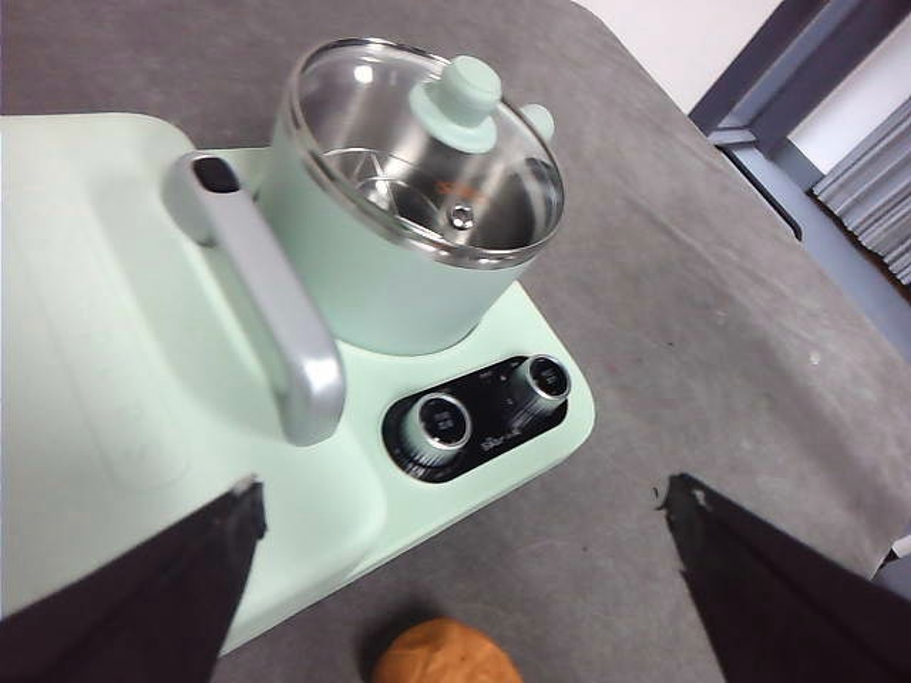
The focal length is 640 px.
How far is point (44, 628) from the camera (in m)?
0.076
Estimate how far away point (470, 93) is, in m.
0.309
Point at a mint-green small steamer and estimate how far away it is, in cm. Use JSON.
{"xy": [422, 234], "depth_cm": 29.4}
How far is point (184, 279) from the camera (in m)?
0.291
